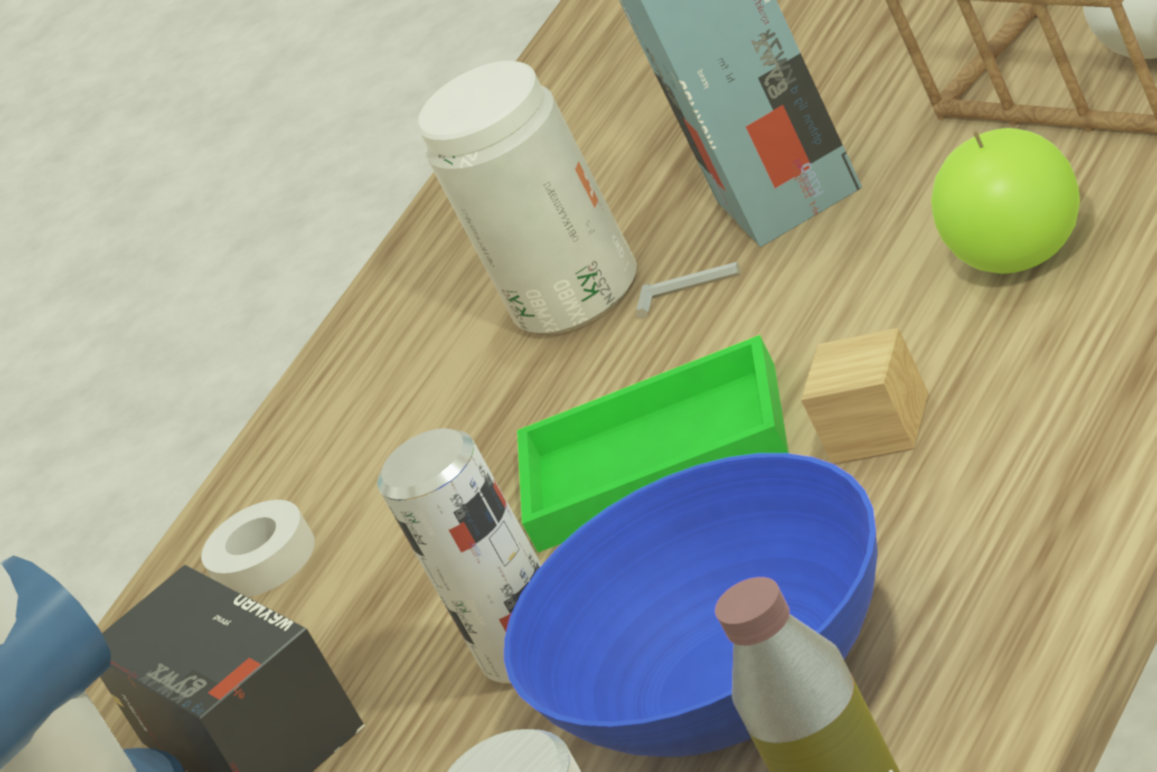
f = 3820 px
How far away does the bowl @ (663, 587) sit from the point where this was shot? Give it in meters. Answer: Roughly 1.93 meters from the viewpoint.
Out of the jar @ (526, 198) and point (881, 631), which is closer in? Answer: Point (881, 631) sits closer.
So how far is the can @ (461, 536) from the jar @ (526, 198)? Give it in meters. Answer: 0.32 meters
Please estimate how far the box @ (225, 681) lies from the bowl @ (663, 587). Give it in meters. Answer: About 0.23 meters.
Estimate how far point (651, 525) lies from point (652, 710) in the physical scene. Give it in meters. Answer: Approximately 0.10 meters.
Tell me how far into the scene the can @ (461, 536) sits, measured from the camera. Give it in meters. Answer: Somewhere near 1.90 meters.
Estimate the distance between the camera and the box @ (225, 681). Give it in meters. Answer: Depth: 1.94 meters.
